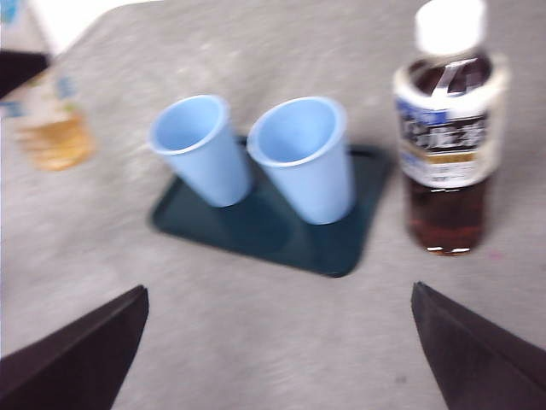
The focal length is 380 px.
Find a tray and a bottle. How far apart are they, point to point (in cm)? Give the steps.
Tray: pixel (260, 226), depth ≈ 41.7 cm
Bottle: pixel (450, 93), depth ≈ 21.1 cm
Offset in the image plane ≈ 14.2 cm
Depth offset = 41.7 - 21.1 = 20.6 cm
Total distance = √(offset in the image plane² + depth offset²) = √(14.2² + 20.6²) = 25.0 cm
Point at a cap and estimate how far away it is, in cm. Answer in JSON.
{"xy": [450, 26], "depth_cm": 19.7}
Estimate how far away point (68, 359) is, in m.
0.08
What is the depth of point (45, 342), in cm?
8.6
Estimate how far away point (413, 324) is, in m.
0.31
